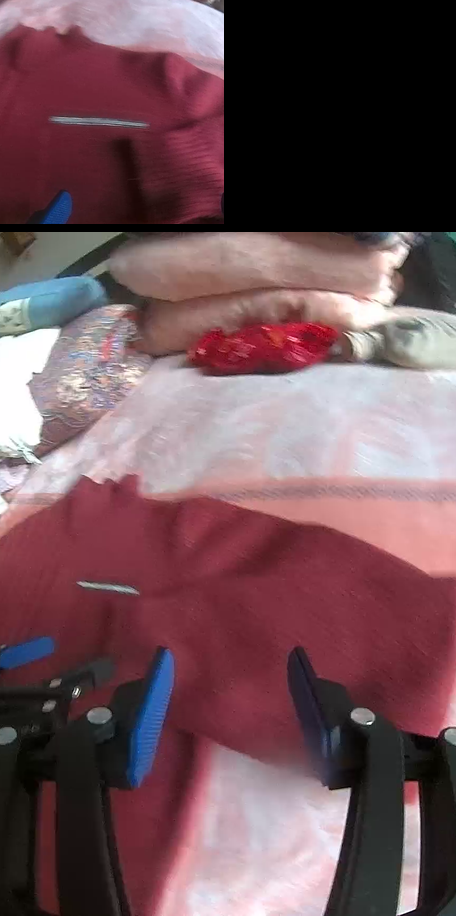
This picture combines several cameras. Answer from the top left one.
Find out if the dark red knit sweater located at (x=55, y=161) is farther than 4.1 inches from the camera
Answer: yep
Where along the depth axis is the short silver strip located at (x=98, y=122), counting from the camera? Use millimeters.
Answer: 161
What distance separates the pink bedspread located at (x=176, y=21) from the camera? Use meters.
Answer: 0.309
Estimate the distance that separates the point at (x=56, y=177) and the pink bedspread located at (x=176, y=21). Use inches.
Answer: 12.8
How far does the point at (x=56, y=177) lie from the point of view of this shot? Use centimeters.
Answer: 13.4
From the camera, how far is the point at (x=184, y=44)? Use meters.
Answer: 0.261
